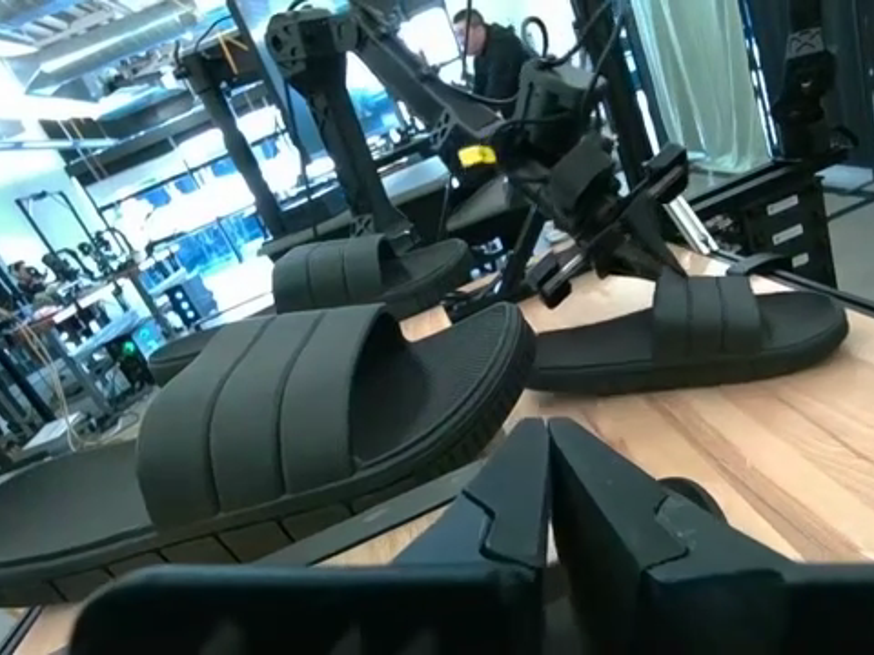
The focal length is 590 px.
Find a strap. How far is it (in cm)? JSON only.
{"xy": [709, 326], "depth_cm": 44.2}
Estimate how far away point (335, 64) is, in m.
0.64
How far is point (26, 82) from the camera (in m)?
4.42
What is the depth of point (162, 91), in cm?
470.8
